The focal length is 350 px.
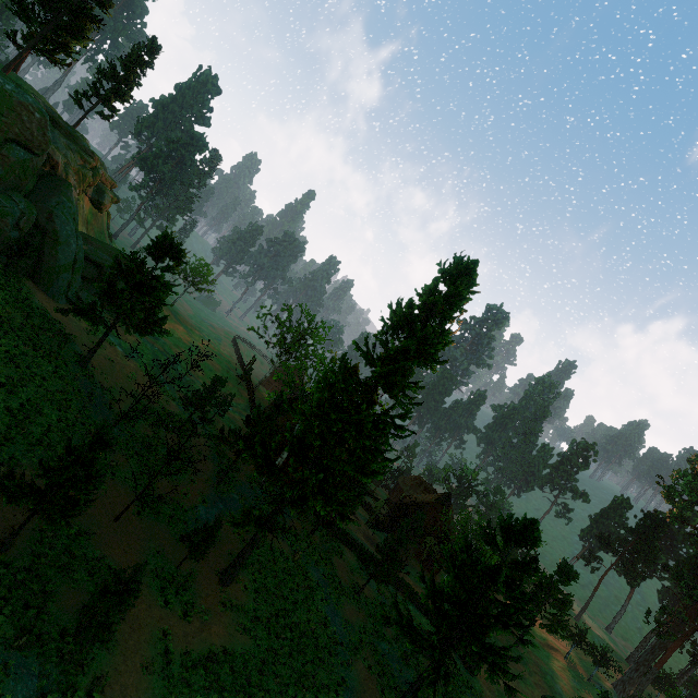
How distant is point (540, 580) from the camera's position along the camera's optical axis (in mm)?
39781

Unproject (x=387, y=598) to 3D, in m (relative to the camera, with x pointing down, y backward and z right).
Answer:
(22.58, -31.62, 3.51)

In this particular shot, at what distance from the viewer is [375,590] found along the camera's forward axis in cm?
3073

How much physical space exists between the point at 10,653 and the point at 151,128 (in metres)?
94.8

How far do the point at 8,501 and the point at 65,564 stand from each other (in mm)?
4958

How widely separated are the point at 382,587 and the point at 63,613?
2631cm

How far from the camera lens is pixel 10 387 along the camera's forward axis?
62.4 ft

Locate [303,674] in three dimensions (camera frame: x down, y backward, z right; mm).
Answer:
(18292, -19609, -2543)

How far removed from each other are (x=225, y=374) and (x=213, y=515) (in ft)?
104

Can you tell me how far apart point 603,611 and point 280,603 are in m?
91.2

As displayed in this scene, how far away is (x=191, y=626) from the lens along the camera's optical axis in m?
17.8

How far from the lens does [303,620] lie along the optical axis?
74.9ft

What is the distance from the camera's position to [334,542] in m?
32.9

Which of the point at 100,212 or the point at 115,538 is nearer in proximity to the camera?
the point at 115,538

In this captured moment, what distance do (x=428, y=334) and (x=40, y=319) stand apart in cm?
2705

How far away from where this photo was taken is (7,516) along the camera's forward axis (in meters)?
15.1

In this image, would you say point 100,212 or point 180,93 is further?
point 180,93

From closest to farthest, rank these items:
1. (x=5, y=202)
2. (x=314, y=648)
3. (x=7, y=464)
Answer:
(x=7, y=464), (x=314, y=648), (x=5, y=202)

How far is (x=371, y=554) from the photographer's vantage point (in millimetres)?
28203

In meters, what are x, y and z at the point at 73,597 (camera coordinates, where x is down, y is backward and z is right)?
(10.45, -14.70, -11.60)

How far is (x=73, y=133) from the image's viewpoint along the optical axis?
37.8 meters

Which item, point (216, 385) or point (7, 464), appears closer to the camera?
point (7, 464)

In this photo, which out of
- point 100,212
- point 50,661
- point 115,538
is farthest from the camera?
point 100,212
